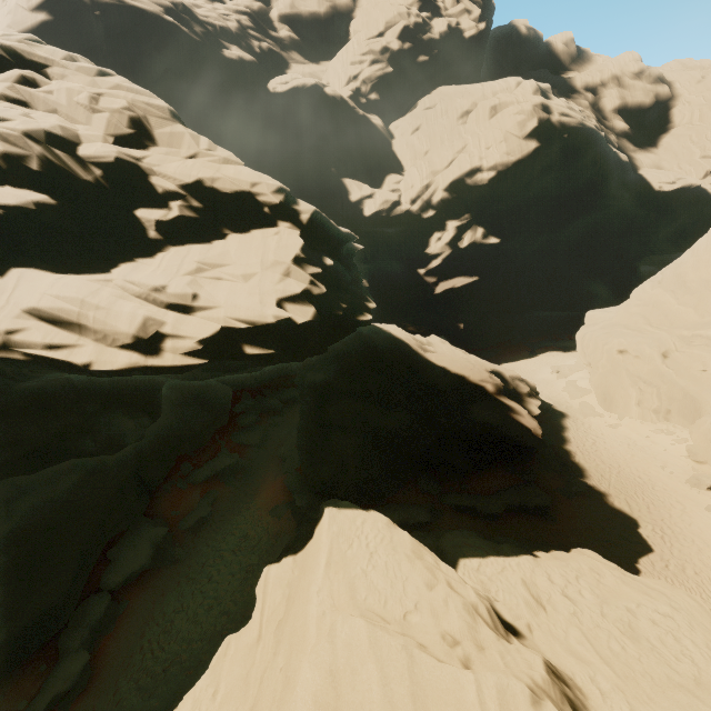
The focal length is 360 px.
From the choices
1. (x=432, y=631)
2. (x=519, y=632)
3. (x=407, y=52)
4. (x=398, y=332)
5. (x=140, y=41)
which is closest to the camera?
(x=432, y=631)

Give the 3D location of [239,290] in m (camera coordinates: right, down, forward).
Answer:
(-4.39, -2.46, 13.44)

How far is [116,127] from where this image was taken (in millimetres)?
16656

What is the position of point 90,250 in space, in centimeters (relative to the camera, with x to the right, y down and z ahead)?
(-1020, -404, 1368)

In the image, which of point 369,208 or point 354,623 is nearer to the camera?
point 354,623

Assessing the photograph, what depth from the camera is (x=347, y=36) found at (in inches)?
2709

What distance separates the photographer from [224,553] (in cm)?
2034

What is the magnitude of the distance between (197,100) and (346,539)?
65831 mm

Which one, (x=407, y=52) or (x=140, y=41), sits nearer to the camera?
(x=140, y=41)

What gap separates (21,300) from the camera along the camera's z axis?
11.5 m

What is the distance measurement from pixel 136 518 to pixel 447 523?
1842 cm

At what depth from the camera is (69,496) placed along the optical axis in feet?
54.2

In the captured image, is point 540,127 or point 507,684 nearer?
point 507,684

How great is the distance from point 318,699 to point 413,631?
2.38 meters

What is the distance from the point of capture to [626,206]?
60031 mm

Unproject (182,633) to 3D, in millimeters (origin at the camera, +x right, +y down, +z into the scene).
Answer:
(-7665, 12348, 15773)

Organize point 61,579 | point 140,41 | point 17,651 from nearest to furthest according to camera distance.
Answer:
point 17,651
point 61,579
point 140,41

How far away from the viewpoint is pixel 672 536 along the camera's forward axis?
63.5 ft

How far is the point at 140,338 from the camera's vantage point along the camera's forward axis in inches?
439

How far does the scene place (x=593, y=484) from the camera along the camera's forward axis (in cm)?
2352

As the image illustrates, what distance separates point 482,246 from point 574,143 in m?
20.5

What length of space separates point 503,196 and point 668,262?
31.7 metres

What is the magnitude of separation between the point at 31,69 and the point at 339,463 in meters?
26.7
